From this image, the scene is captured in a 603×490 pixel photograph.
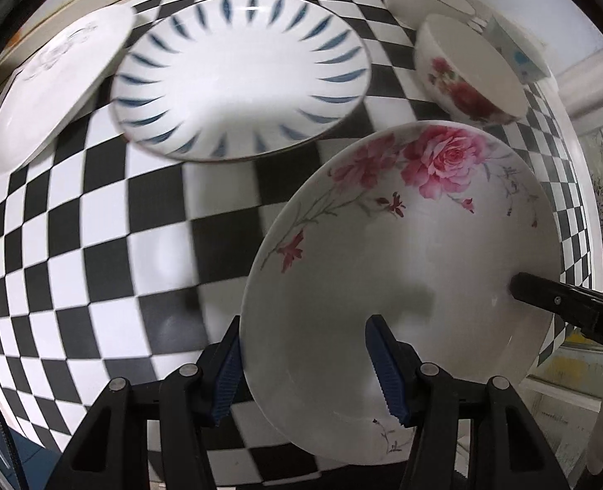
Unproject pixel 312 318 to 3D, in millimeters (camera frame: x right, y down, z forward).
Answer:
(5, 35, 117)

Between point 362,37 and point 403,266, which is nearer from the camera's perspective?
point 403,266

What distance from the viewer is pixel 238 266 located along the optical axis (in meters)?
0.137

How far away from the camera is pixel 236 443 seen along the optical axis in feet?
0.414

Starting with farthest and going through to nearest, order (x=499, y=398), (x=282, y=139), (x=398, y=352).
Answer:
(x=282, y=139)
(x=398, y=352)
(x=499, y=398)

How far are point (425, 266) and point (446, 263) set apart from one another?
0.049ft

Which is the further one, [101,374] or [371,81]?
[371,81]

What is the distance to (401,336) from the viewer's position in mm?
134

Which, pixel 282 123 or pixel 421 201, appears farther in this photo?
pixel 282 123

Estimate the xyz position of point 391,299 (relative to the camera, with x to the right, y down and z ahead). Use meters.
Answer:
(0.049, 0.030, 0.133)

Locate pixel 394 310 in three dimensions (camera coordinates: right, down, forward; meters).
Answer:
(0.051, 0.036, 0.134)

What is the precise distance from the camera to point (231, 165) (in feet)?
0.464

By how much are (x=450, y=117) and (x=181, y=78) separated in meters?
0.214

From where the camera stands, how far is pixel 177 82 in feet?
0.462

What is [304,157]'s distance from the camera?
148mm

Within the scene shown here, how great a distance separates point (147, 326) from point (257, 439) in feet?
0.323

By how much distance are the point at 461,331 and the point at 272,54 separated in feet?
0.766

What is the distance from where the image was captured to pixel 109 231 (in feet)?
0.409

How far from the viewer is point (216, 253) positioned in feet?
0.444

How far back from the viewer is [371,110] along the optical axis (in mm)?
160

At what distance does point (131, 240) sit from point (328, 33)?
0.702 ft

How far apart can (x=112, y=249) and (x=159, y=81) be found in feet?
0.402

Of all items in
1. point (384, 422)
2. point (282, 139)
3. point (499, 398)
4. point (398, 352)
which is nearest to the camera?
point (499, 398)
